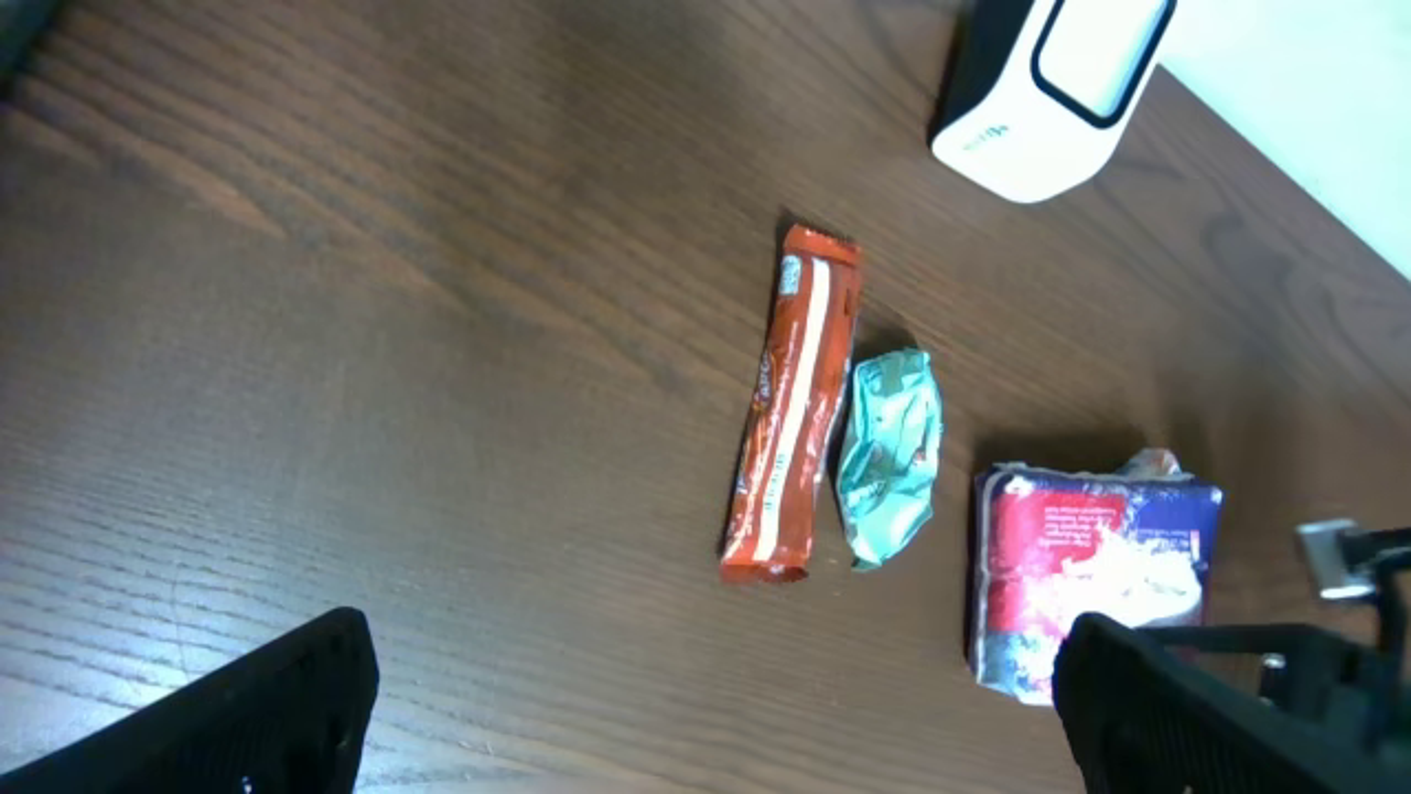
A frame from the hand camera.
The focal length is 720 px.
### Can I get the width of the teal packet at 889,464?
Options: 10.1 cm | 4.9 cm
4.9 cm

